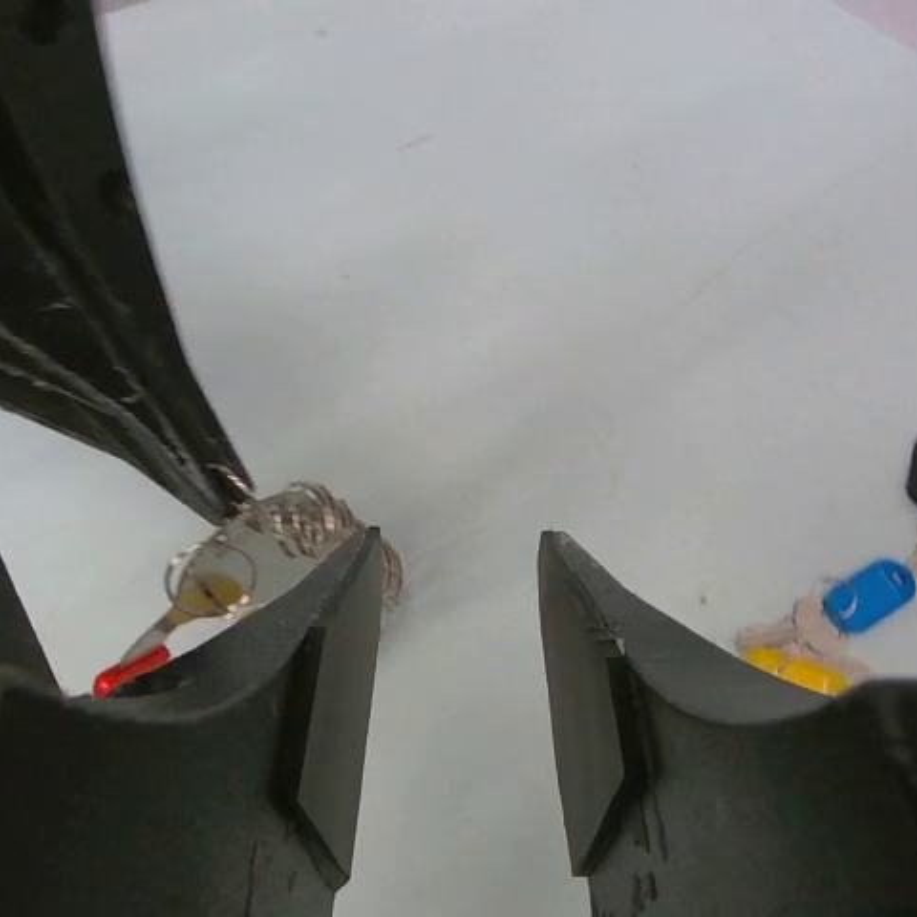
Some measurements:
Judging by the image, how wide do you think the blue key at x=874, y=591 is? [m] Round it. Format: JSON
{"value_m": 0.02}
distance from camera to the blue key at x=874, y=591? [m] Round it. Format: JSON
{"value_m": 0.33}
